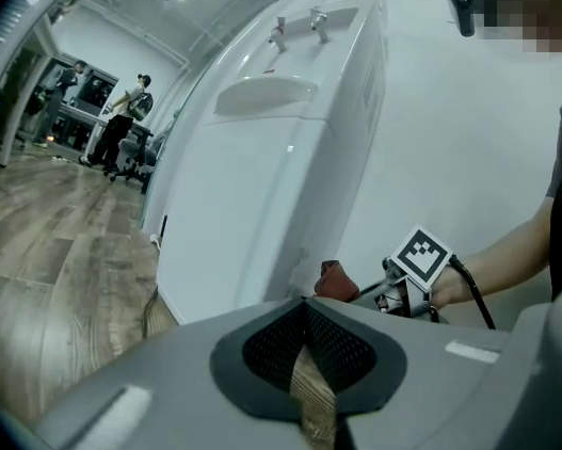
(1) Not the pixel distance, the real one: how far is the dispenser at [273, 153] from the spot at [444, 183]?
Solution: approximately 39.6 cm
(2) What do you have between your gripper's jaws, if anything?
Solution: A brownish, textured object that looks like a piece of cloth or wood is between the jaws.
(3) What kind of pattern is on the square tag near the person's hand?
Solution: A blocky black-and-white pattern
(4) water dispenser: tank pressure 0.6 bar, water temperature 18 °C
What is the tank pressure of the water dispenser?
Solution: The water dispenser's tank pressure is 0.6 bar.
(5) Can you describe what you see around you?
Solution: I'm in an indoor room with a wood-look floor, facing a white water dispenser that appears tilted in my view. A hand on the right is holding a device with a black-and-white square marker on it. Two people are standing near some equipment in the background on the left.
